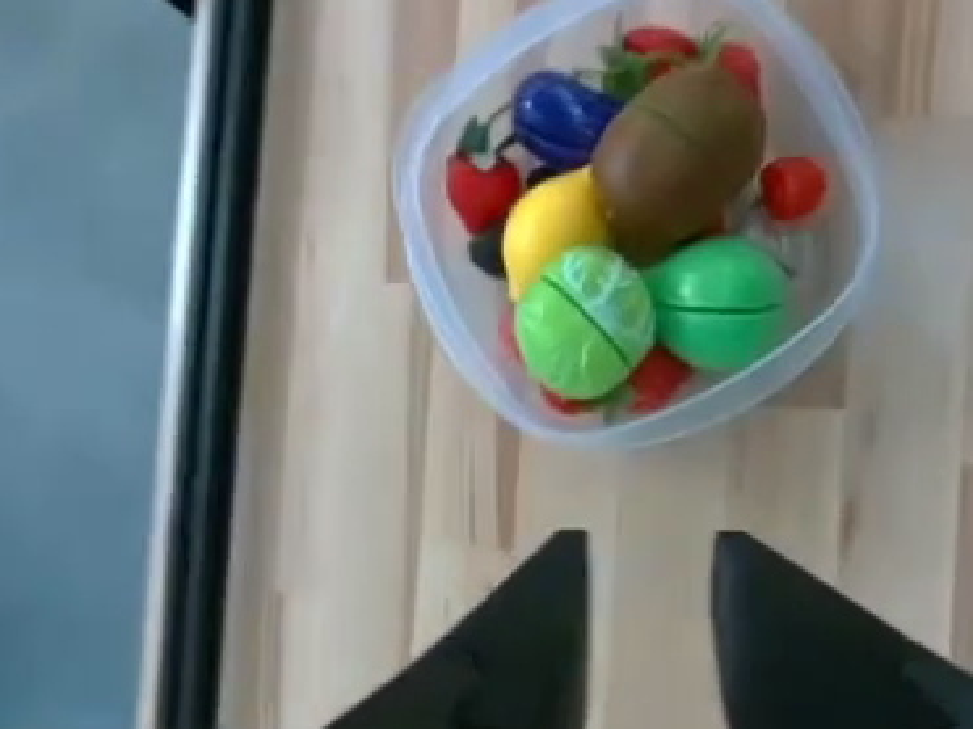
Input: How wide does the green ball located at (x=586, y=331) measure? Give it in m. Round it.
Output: 0.05 meters
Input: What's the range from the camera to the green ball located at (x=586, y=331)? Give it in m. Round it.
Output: 0.30 meters
